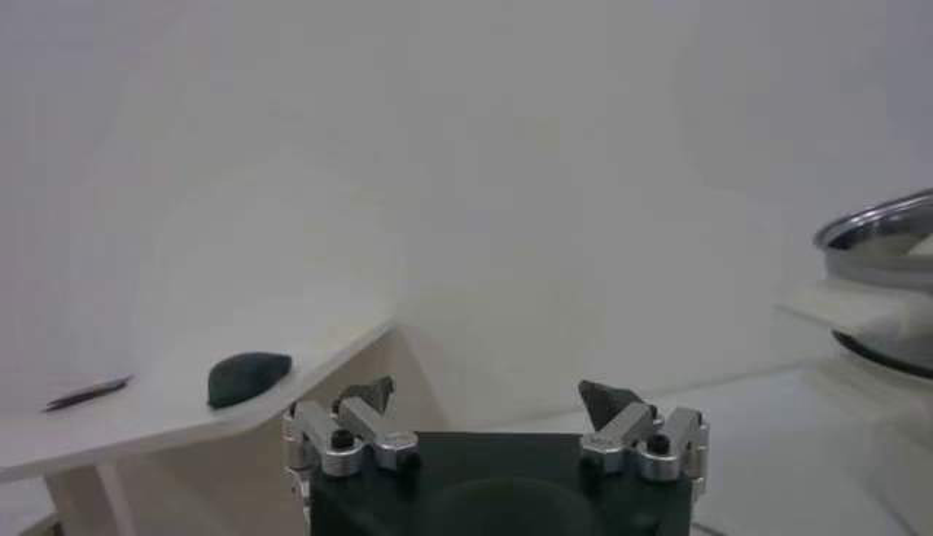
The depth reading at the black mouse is 47 cm.
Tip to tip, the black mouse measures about 9 cm.
